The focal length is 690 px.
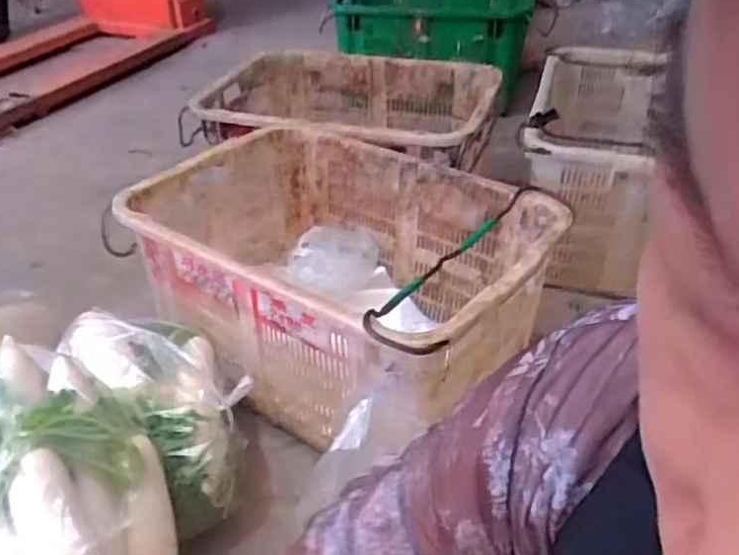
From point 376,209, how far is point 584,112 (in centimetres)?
67.1

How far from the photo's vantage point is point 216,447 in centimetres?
93.0

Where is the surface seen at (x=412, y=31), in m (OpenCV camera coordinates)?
(0.135, -0.768, 2.164)

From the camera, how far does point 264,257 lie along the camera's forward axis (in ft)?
5.079

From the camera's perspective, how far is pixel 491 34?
2.047 metres

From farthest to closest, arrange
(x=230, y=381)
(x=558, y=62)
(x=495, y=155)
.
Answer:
(x=495, y=155) → (x=558, y=62) → (x=230, y=381)

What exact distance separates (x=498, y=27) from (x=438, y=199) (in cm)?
100.5

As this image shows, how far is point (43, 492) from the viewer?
2.409 feet

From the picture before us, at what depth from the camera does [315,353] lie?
1001mm

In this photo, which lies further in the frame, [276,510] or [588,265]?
[588,265]

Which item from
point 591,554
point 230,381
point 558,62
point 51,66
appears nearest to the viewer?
point 591,554

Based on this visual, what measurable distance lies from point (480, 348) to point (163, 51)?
2.045 meters

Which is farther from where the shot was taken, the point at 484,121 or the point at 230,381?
the point at 484,121

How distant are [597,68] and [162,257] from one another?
44.88 inches

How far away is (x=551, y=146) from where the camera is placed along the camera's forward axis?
50.98 inches

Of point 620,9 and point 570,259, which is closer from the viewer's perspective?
point 570,259

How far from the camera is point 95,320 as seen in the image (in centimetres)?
105.8

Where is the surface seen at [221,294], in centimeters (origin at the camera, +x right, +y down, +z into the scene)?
(-23.3, 2.7, 108.1)

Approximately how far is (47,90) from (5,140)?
0.424 m

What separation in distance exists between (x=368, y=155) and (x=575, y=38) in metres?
1.463

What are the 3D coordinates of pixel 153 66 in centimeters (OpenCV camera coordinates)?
(-79.3, -77.2, 251.2)

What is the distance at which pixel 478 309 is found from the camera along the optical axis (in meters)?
0.908

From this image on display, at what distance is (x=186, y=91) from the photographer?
2712 mm
